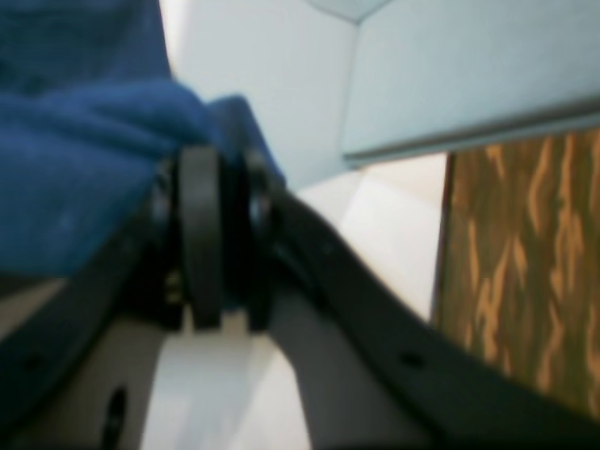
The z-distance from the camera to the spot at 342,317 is 7 centimetres.
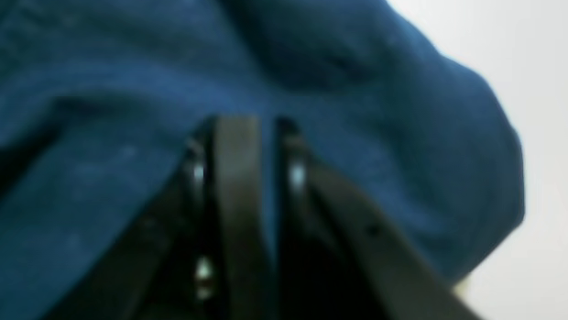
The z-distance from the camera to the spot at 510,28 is 19 centimetres.
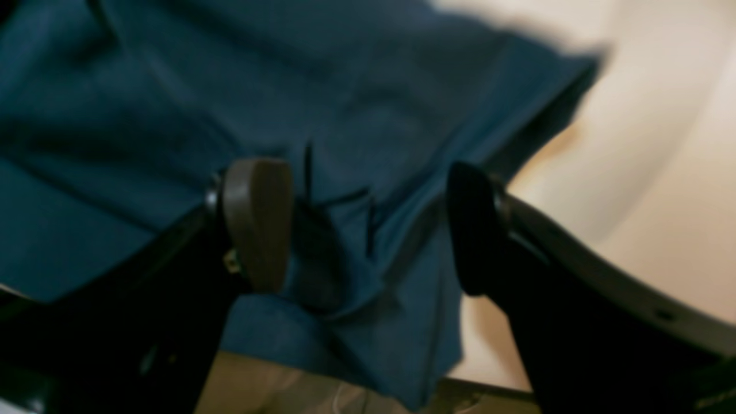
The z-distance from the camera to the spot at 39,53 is 12 centimetres.
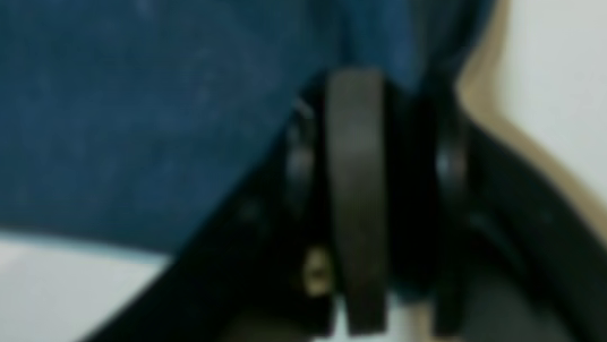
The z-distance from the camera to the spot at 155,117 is 12 centimetres.
